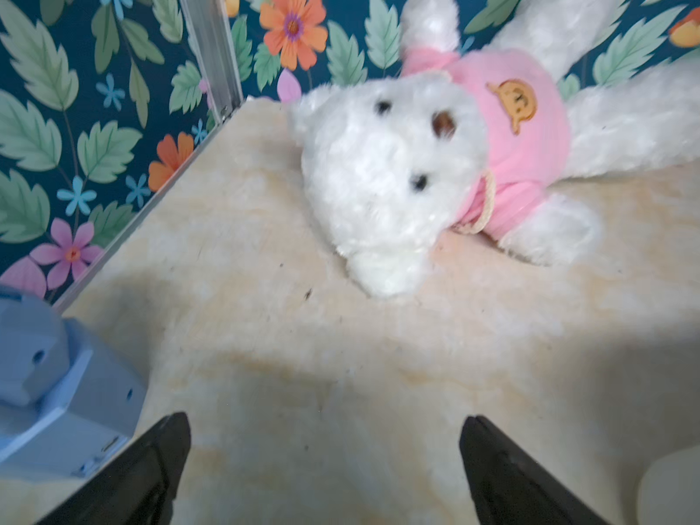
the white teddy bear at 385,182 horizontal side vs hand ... right
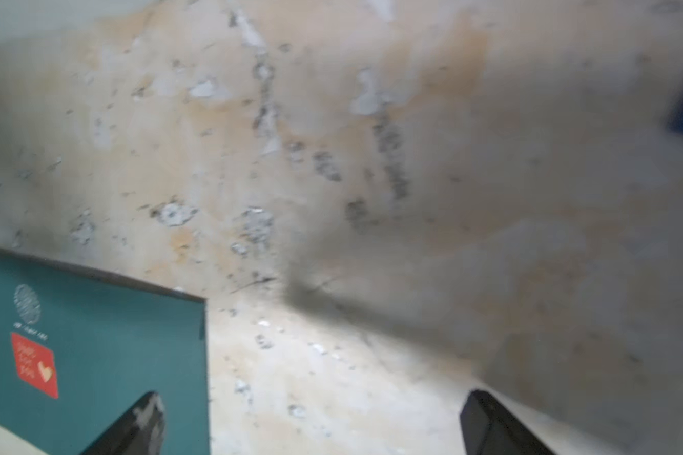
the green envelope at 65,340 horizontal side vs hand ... left
